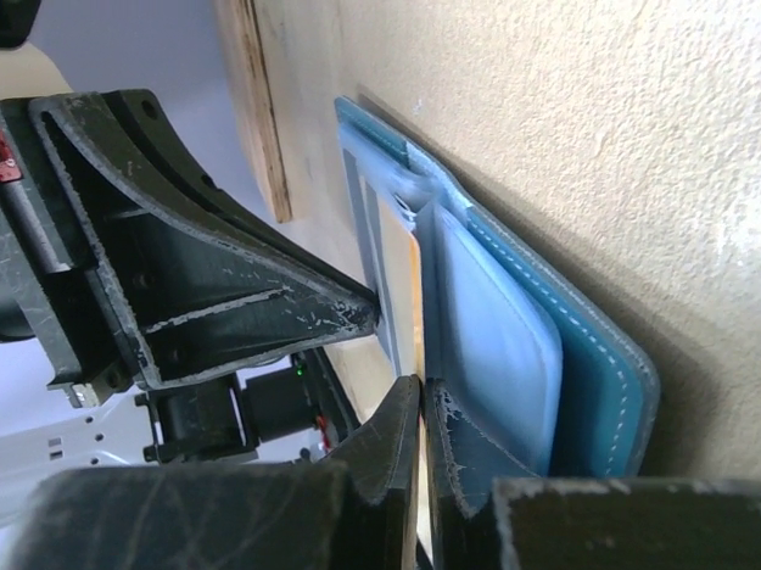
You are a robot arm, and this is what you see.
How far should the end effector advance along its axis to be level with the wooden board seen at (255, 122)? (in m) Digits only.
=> 0.302
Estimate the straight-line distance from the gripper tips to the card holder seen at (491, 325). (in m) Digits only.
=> 0.043
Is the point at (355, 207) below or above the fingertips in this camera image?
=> above
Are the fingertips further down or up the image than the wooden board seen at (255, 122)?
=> down
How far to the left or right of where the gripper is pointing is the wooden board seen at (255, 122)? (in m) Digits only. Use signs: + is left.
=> +0.136
